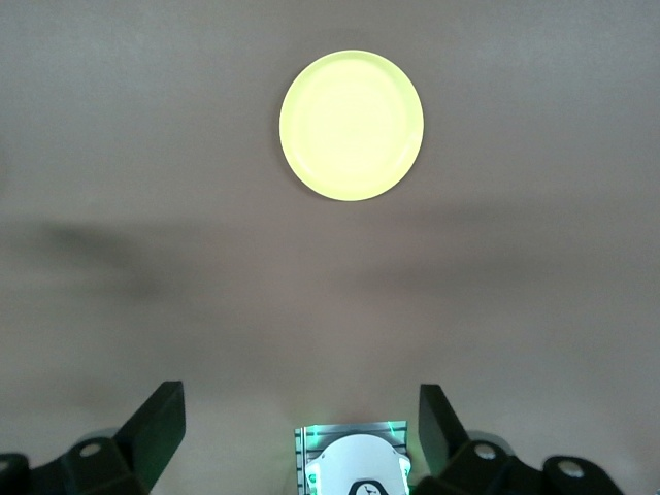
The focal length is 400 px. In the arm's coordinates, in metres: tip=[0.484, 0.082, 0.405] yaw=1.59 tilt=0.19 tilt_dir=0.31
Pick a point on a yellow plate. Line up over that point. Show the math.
Yellow plate: at (352, 118)
Where the gripper would land: (304, 205)
Gap right in the picture ~ 0.064 m
Gap up in the picture ~ 0.114 m
Picture right, in the arm's axes = (cos(yaw), sin(yaw)) = (cos(1.59), sin(1.59)) = (-0.019, 1.000)
Picture up, in the arm's axes = (-sin(yaw), cos(yaw)) = (-1.000, -0.019)
Move = gap right * picture right + gap up * picture up = 0.064 * (-0.019, 1.000) + 0.114 * (-1.000, -0.019) = (-0.115, 0.062) m
New position = tip + move = (0.484, 0.082) + (-0.115, 0.062) = (0.369, 0.144) m
Length of the move = sqrt((-0.115)**2 + 0.062**2) = 0.131 m
Lined up before moving (within 0.02 m)? 0.131 >= 0.02, so no
